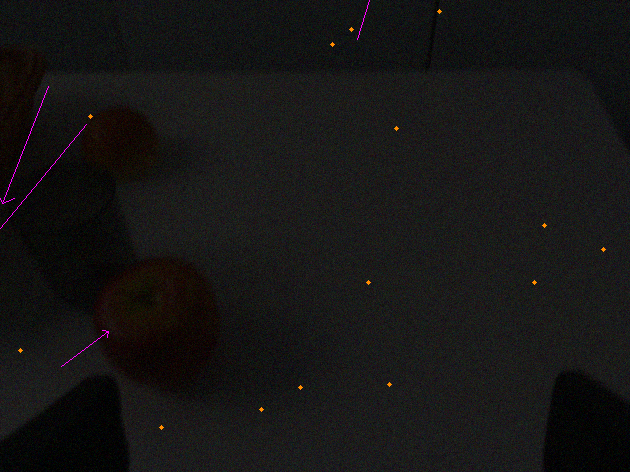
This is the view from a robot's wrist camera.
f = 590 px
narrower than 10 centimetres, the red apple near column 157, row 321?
Yes.
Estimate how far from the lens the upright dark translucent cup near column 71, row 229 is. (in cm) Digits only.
37.2
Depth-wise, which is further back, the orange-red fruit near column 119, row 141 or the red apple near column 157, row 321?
orange-red fruit
